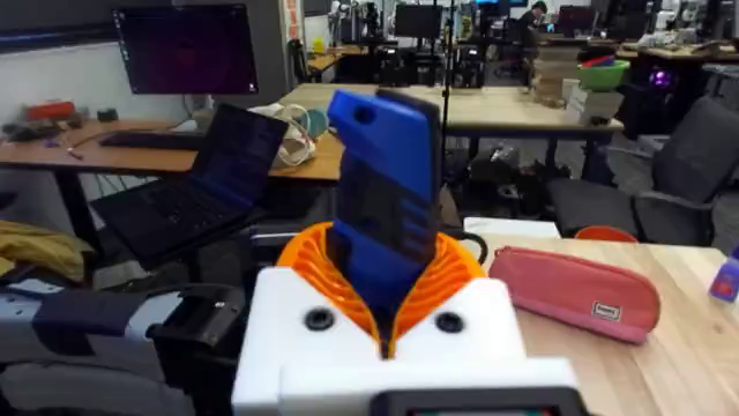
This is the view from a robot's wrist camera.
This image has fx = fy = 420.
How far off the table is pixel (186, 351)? 7.9 inches
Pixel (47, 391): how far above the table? 5.5 inches
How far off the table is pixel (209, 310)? 8.5 inches
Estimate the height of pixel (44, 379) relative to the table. 6.0 inches
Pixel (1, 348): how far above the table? 7.2 inches
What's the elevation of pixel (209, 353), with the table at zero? 7.8 inches
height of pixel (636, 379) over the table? 0.0 inches
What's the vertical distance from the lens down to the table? 17.6 inches
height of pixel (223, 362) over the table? 7.6 inches
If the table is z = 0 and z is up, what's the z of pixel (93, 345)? 7.6 inches
